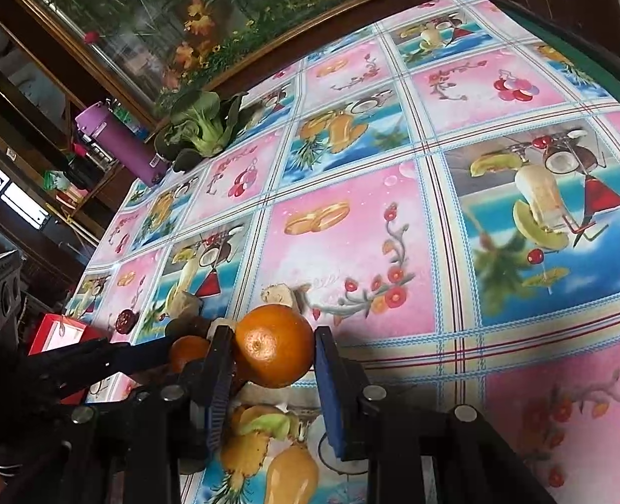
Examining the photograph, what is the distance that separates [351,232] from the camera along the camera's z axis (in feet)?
0.629

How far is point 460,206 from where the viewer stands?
0.158 meters

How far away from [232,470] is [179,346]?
3.19 inches

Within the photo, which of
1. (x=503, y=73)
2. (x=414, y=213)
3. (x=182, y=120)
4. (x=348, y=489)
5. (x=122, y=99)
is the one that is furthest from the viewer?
(x=122, y=99)

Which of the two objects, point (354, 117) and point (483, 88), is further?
point (354, 117)

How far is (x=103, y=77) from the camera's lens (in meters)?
1.050

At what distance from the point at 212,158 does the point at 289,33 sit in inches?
34.51

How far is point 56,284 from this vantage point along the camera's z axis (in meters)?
2.873

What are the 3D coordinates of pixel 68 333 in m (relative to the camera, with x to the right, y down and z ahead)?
(-0.355, 0.123, 0.342)

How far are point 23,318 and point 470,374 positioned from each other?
4.378 metres

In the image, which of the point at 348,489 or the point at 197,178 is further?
the point at 197,178

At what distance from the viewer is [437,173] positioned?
0.181 metres

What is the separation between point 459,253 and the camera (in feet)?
0.472

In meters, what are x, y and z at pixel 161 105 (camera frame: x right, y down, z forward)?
(-0.711, -0.731, 1.263)

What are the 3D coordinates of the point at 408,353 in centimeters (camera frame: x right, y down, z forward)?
(4.5, 4.5, 12.9)

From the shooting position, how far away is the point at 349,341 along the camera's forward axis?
14.9 cm

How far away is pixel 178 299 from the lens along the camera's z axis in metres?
0.220

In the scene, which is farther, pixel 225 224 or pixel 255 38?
pixel 255 38

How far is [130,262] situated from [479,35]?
53.4 centimetres

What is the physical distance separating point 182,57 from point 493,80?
1.283 m

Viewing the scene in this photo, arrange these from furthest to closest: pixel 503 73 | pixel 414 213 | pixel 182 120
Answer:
1. pixel 182 120
2. pixel 503 73
3. pixel 414 213

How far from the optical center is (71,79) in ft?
3.481

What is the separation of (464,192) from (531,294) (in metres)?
0.074
